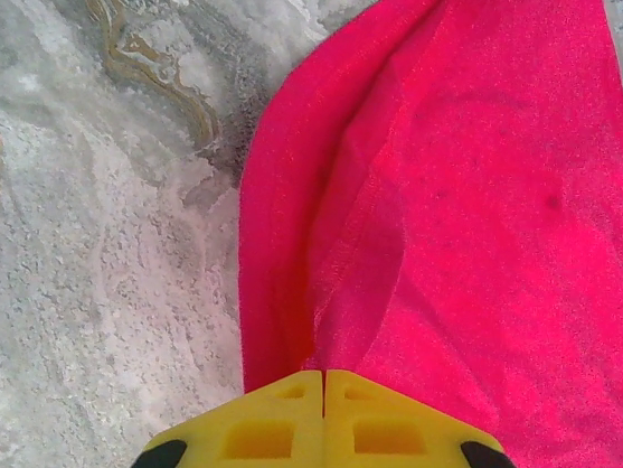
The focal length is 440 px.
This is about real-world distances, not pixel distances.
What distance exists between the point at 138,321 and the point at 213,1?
0.142m

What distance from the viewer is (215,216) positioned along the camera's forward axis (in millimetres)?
199

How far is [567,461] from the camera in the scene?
0.367 metres

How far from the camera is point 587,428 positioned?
381 mm

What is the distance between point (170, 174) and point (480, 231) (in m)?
0.214

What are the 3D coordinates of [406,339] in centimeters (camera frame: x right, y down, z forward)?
(5.7, 6.4, 26.4)

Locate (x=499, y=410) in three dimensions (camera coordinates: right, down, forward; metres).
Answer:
(0.137, 0.128, 0.317)

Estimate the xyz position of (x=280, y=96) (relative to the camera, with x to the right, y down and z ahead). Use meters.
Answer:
(-0.015, -0.065, 0.209)

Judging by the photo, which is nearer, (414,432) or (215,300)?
(414,432)

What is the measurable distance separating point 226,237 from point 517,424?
0.272 m

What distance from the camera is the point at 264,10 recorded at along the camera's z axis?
8.08 inches

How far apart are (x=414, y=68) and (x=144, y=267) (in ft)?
0.584

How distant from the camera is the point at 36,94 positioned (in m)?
0.159

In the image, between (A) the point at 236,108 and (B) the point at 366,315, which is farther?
(B) the point at 366,315

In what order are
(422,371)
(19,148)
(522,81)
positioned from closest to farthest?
(19,148), (422,371), (522,81)

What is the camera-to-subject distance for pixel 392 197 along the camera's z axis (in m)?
0.250

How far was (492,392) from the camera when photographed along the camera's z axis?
1.025 feet

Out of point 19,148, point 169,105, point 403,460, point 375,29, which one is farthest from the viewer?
point 375,29

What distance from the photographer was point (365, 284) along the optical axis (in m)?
0.237

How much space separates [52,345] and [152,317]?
0.038 metres

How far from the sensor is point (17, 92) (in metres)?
0.156

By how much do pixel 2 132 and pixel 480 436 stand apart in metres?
0.174

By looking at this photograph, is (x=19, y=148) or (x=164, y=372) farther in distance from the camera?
(x=164, y=372)
